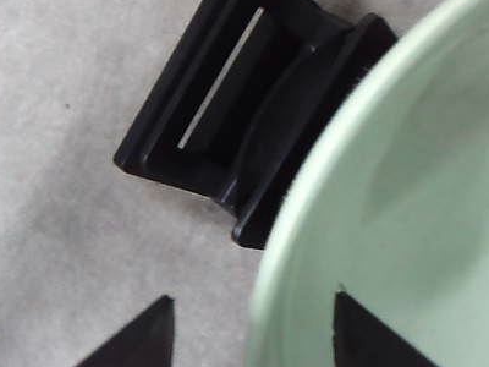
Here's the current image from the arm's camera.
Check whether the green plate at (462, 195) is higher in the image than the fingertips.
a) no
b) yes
b
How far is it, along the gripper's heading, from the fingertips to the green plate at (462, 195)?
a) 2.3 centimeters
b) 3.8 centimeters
b
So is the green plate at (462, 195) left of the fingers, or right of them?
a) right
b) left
a
